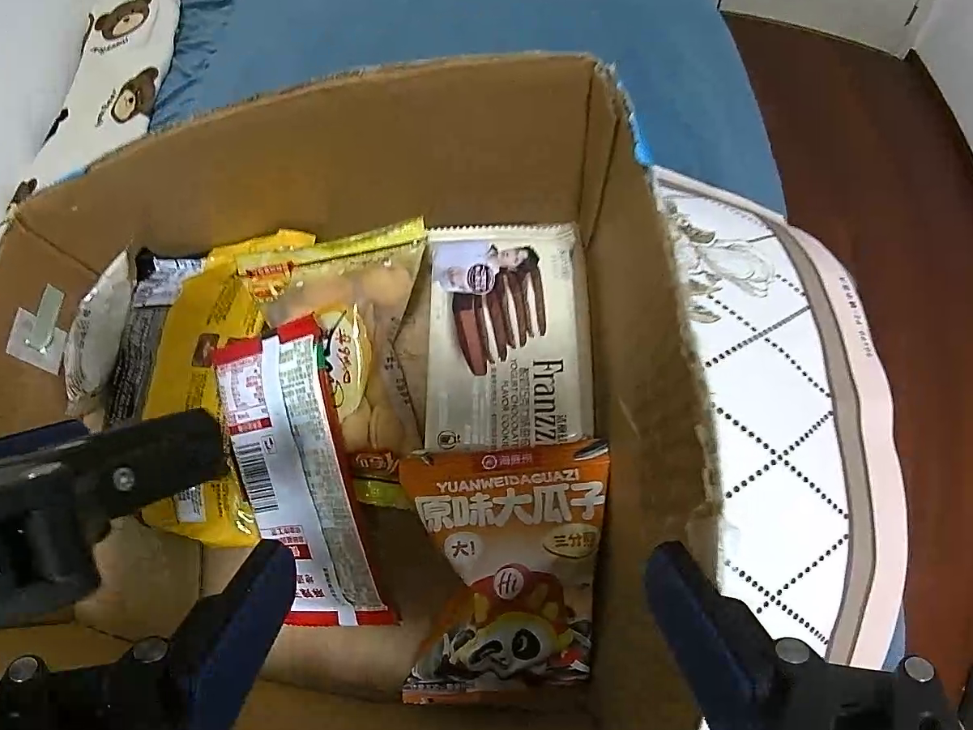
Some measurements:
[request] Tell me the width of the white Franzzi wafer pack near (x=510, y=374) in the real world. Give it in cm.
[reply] 6.6 cm
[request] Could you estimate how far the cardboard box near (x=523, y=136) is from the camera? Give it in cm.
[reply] 18.0 cm
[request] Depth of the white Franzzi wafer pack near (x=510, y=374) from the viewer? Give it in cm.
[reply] 20.2 cm
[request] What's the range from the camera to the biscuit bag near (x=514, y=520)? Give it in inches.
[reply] 7.1 in
